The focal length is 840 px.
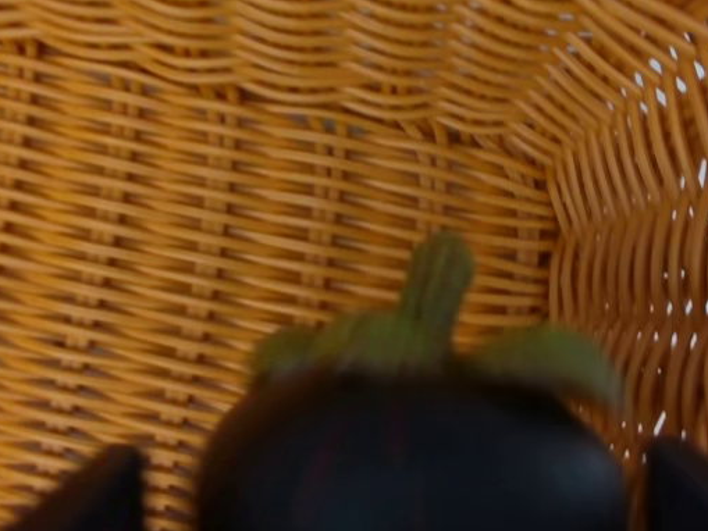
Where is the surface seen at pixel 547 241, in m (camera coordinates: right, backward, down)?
(0.057, -0.249, -0.007)

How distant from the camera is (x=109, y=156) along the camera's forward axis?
25.0cm

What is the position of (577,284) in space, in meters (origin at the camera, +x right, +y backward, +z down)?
(0.061, -0.230, 0.005)

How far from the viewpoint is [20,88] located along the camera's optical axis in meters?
0.248

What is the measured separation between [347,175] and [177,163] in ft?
0.163

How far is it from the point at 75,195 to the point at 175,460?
0.082 m

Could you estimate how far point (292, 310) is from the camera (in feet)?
0.816

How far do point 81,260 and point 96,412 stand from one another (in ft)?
0.144

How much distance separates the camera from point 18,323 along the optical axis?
248mm

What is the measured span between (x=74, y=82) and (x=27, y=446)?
0.106m

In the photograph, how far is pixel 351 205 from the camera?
0.820ft

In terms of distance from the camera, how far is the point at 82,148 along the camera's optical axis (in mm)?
250

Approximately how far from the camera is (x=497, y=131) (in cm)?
24.7

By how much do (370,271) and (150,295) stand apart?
0.064m

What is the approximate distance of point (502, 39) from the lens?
21.9cm

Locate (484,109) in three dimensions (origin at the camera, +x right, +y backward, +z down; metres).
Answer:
(0.037, -0.242, -0.045)

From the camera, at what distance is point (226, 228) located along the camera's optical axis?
0.820 ft

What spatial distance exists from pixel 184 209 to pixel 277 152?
0.105ft
